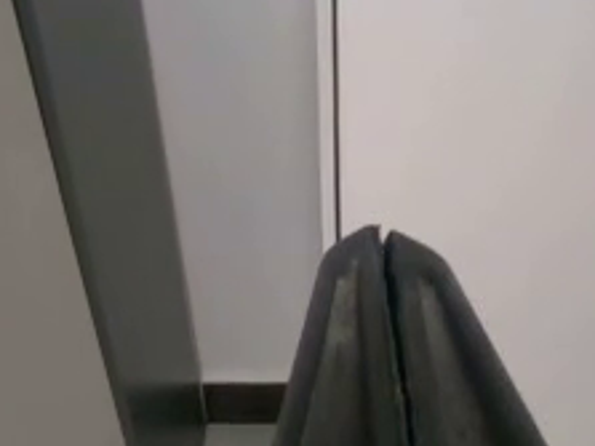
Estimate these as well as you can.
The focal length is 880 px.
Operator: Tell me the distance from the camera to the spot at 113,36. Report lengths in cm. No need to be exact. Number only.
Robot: 81
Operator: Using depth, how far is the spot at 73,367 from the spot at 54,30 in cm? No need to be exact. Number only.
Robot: 32
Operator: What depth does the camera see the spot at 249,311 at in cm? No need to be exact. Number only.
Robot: 119
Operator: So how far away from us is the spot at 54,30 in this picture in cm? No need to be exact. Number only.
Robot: 65
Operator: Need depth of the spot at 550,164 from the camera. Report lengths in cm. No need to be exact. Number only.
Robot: 66
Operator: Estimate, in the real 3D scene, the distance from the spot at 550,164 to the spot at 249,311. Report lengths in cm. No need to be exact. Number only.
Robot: 60
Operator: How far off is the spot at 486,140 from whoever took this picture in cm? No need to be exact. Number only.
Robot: 65
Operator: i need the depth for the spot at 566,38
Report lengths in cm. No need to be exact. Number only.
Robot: 60
